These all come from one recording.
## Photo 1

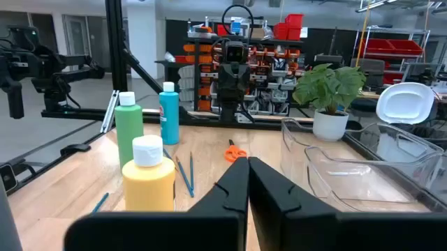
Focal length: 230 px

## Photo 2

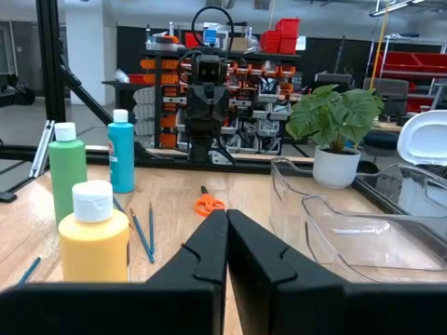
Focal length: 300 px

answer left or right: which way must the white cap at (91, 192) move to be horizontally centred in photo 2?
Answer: right
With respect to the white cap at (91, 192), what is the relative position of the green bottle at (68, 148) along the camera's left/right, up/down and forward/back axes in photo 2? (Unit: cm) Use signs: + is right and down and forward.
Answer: (-10.2, -4.5, +20.1)
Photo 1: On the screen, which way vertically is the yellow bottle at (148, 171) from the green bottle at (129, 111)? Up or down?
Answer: down
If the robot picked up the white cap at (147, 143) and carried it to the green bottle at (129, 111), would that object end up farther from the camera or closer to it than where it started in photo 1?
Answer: farther
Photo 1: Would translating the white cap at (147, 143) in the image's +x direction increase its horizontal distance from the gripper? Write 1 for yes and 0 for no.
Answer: 0
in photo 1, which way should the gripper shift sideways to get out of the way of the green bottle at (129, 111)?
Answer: right
